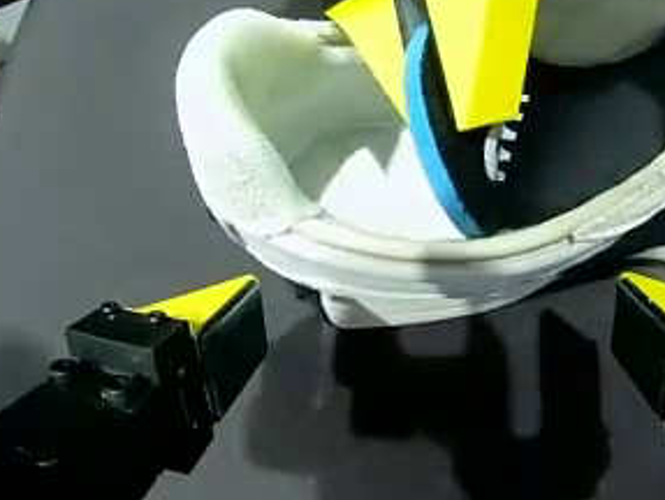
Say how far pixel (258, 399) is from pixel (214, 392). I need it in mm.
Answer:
The distance is about 106 mm.
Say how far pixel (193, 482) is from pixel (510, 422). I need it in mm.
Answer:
The distance is about 137 mm.
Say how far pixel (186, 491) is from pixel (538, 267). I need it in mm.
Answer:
The distance is about 186 mm.
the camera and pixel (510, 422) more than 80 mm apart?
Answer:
Yep.
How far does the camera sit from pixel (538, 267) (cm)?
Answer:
Pixel (538, 267) sits about 10.3 cm away.
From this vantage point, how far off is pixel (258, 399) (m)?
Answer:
That's 0.199 m.
